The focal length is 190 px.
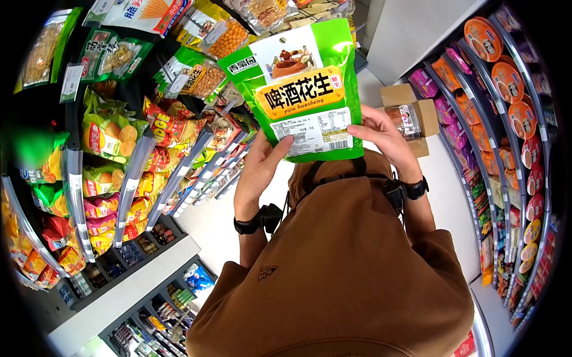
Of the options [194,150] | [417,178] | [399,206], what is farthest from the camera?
[194,150]

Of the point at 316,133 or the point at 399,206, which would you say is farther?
the point at 399,206

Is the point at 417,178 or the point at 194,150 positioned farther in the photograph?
the point at 194,150

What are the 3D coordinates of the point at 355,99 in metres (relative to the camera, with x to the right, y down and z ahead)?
(0.102, -0.110, 0.228)

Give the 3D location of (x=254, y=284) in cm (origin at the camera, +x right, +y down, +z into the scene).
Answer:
(-4.0, 15.3, 23.0)

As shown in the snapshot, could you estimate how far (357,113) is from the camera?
24.8 cm

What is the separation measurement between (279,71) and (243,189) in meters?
0.187

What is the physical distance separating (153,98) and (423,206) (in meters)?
0.958

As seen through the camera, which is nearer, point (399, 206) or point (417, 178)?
point (417, 178)

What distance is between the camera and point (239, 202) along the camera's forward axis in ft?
0.998

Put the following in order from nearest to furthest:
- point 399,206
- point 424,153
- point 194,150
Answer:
point 399,206 < point 194,150 < point 424,153

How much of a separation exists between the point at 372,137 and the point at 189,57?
51.7 cm

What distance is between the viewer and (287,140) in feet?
0.924

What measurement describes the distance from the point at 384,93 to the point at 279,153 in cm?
99.9

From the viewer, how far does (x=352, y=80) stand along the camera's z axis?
0.670ft

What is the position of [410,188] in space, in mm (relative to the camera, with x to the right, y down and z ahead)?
(242, 20, 288)

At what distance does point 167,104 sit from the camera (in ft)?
1.846

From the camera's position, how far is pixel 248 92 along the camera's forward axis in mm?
229

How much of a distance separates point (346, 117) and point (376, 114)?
0.056 m

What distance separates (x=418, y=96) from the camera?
39.88 inches

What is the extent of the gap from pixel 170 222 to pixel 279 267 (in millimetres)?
2310

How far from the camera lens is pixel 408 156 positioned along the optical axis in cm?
25.3

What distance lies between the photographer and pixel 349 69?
7.56 inches
